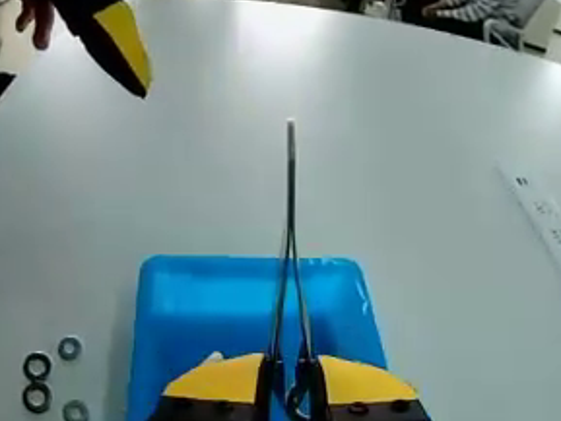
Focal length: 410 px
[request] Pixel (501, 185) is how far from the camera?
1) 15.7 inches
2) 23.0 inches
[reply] 1
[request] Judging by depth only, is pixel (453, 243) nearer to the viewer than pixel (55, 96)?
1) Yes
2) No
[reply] 1
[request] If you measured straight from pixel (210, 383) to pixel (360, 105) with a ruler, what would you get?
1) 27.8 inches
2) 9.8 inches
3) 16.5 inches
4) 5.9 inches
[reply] 3
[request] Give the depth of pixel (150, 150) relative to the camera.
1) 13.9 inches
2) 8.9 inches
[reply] 1
